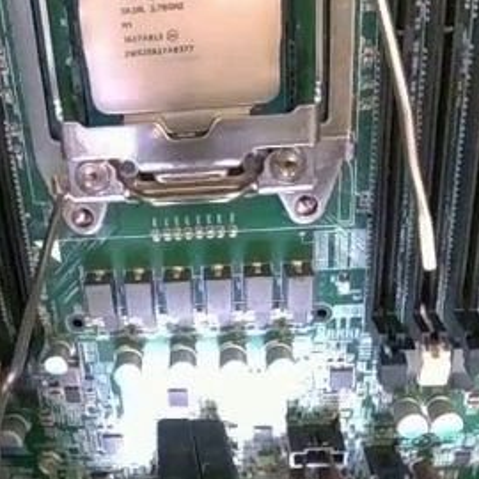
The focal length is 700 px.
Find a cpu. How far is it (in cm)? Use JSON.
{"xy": [178, 16], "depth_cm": 14.9}
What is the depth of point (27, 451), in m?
0.22
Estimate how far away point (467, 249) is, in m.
0.17
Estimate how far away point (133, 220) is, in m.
0.18
